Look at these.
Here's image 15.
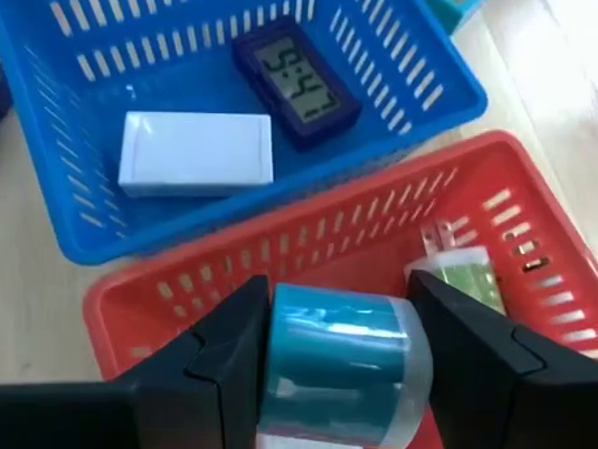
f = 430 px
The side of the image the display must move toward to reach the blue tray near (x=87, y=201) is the left.
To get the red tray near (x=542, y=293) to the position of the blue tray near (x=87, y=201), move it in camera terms 167 mm left, 34 mm up and 12 mm back.
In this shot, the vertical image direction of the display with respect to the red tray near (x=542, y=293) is up.
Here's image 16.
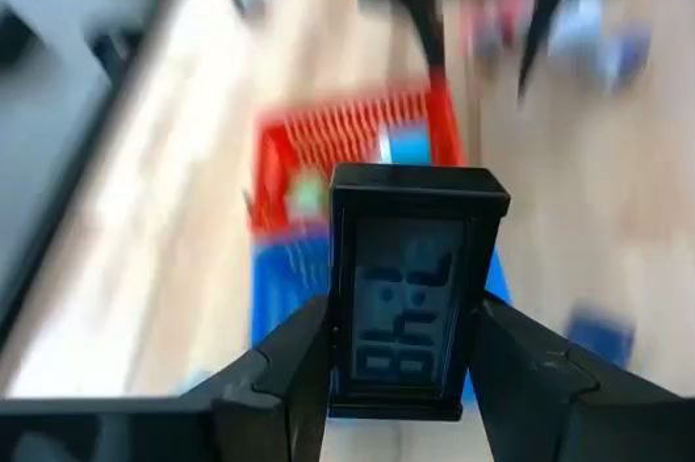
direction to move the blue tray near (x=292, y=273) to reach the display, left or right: right
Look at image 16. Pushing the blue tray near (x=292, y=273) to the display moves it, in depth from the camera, closer
